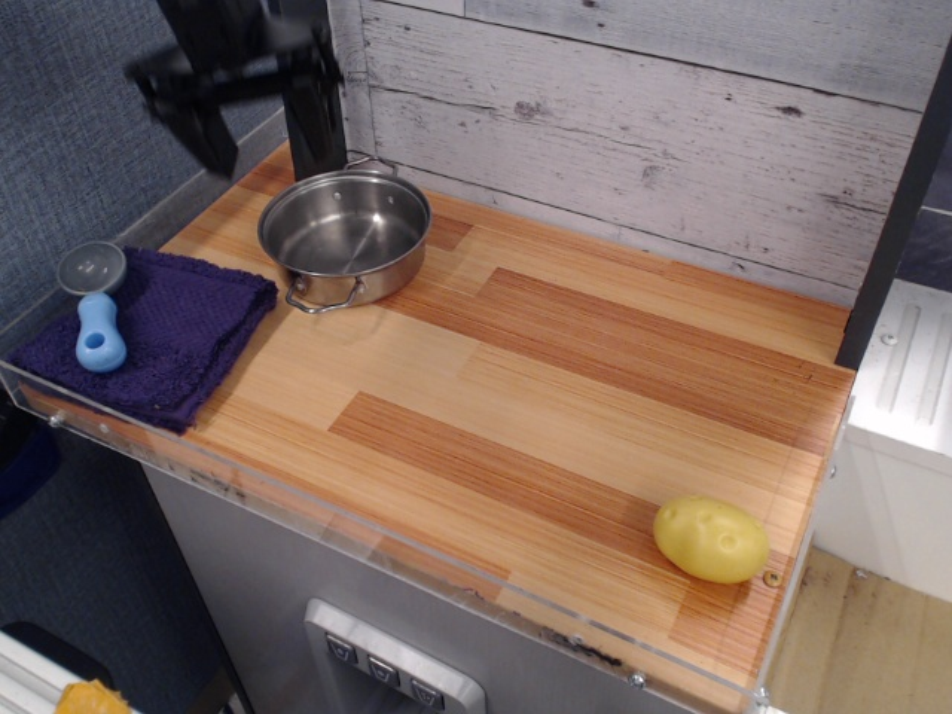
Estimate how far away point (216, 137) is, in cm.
46.5
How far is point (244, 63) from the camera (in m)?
0.415
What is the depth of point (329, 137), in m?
0.450
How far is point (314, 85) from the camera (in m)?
0.423
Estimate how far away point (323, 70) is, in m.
0.427
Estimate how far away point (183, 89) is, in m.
0.442
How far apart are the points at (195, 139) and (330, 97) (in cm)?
7.0
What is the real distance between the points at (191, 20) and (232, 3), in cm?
2.0
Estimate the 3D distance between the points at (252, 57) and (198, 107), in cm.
4.7
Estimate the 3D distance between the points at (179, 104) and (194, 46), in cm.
3.6
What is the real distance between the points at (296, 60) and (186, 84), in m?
0.062
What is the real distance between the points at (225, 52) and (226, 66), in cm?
0.6
